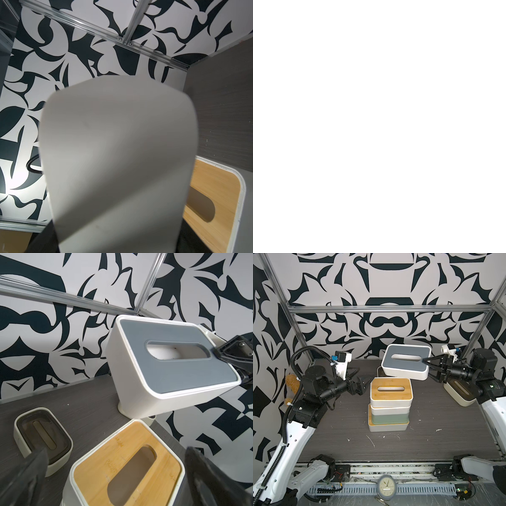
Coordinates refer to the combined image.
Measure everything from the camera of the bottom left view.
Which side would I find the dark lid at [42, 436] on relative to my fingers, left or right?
left
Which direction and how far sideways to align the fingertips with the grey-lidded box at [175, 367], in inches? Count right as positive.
3.2
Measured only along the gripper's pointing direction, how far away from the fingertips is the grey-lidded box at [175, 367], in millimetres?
107
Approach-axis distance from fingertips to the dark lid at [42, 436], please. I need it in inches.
10.2
